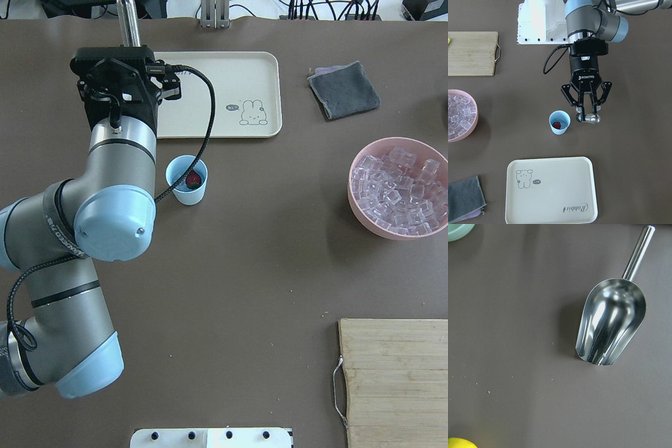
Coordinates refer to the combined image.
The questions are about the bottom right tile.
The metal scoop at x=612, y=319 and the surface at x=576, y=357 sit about 0.089 m from each other.
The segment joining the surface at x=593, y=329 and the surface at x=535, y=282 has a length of 0.135 m.
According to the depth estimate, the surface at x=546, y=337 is 0.385 m from the camera.
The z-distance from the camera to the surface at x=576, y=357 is 0.383 m.
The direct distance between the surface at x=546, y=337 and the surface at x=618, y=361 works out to 0.133 m.
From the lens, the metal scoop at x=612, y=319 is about 0.372 m away.
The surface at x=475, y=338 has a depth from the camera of 0.382 m.
